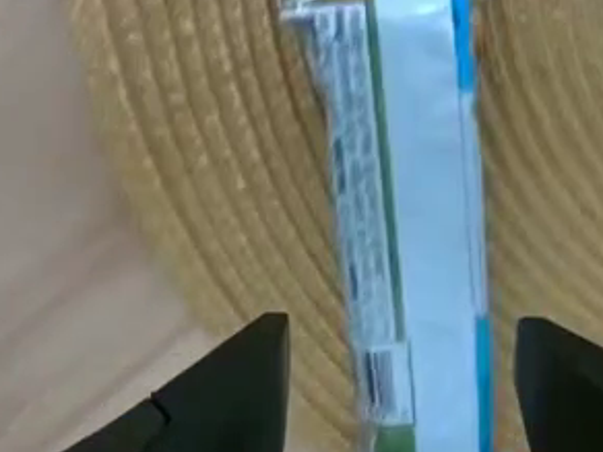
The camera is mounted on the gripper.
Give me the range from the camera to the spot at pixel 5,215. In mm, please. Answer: 148 mm
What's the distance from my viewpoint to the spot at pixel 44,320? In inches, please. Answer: 6.1 in
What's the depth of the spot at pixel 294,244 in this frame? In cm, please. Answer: 15.2 cm
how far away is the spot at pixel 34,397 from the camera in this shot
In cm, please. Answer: 16.0 cm
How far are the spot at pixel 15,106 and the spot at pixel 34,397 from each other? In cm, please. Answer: 6.7 cm
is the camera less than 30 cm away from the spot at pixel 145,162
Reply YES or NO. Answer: YES
